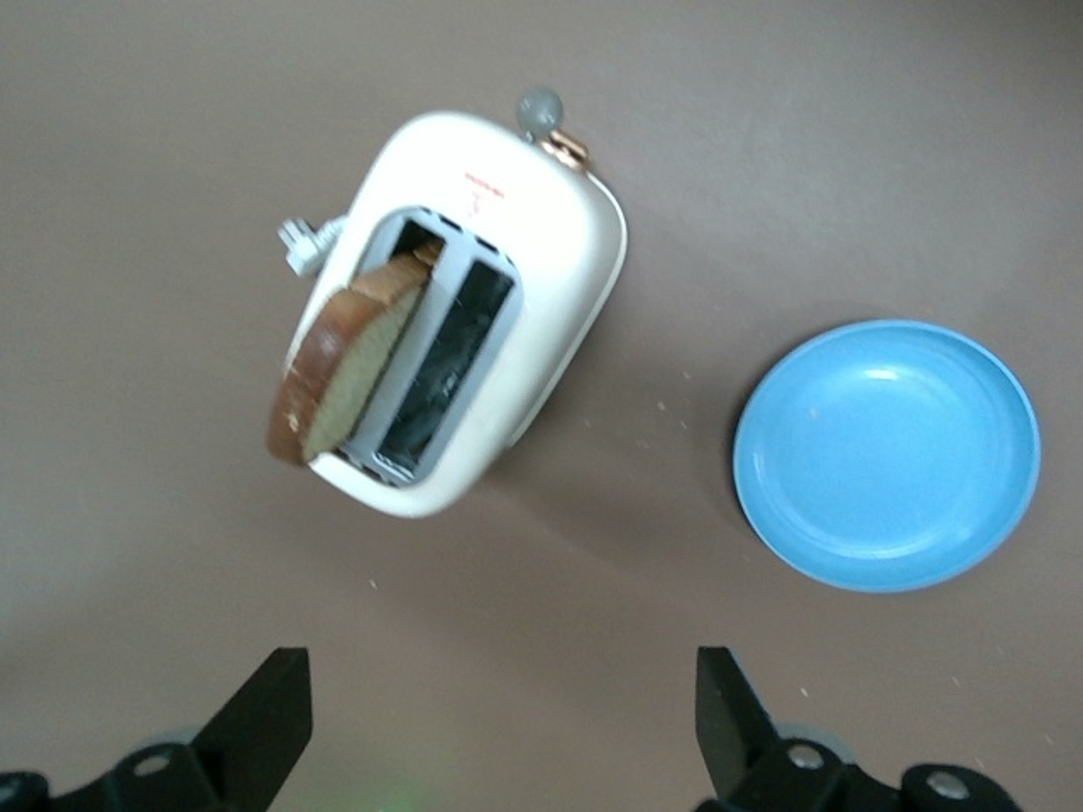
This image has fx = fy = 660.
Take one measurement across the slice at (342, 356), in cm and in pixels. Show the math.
Actual size ≈ 11.0 cm
Endpoints: (290, 463), (389, 261)
Size in the image = √((389 - 290)² + (463 - 261)²) = 225 px
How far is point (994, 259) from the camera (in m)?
0.434
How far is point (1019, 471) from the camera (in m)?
0.446
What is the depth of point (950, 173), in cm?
42.6
